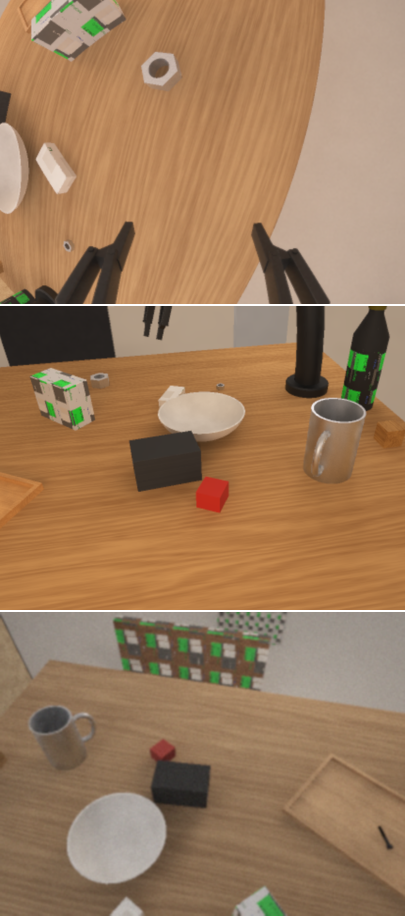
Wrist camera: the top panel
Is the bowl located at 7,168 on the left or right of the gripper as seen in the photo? I'd say left.
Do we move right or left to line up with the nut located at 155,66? Left, that's it.
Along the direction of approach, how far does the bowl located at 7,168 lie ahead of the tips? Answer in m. It's 0.142 metres.
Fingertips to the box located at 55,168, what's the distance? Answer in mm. approx 209 millimetres
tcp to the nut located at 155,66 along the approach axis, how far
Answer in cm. 12.3 centimetres or so.
